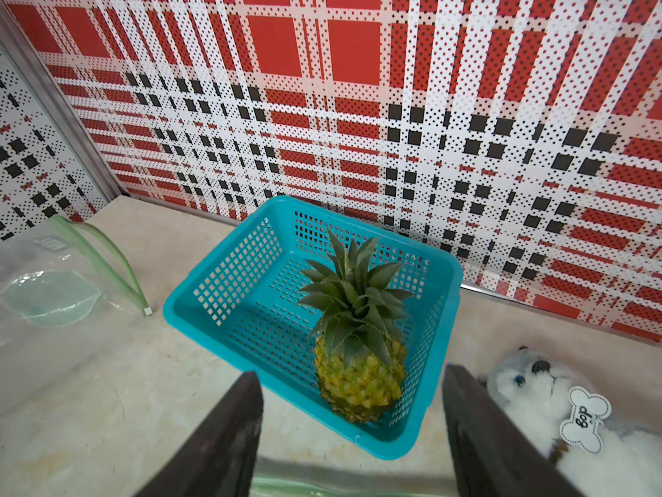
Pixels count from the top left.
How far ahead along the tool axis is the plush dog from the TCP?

9.1 cm

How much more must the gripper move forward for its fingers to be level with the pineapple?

15.2 cm

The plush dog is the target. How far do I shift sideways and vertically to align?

25.8 cm right / 21.5 cm down

